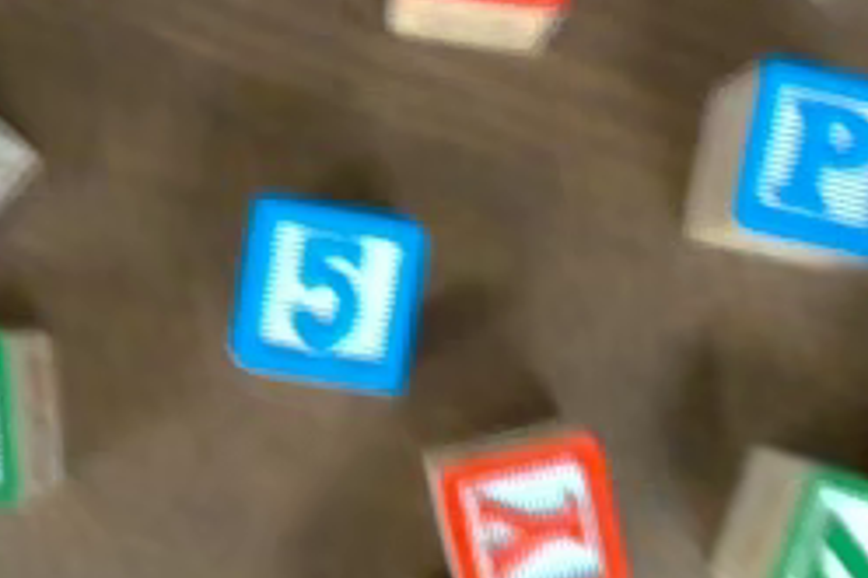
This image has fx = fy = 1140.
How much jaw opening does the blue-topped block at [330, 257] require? 0.031 metres
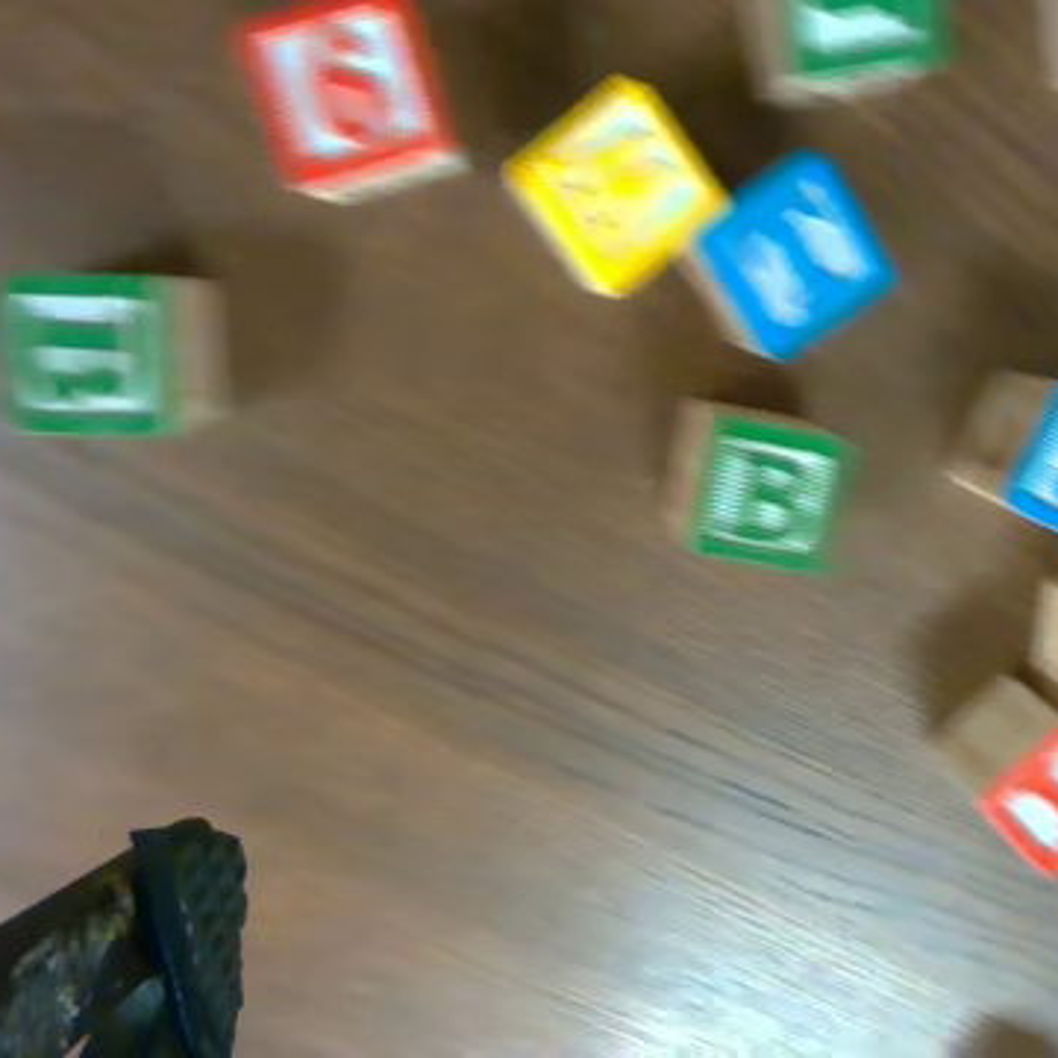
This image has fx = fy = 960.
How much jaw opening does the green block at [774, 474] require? 0.031 metres
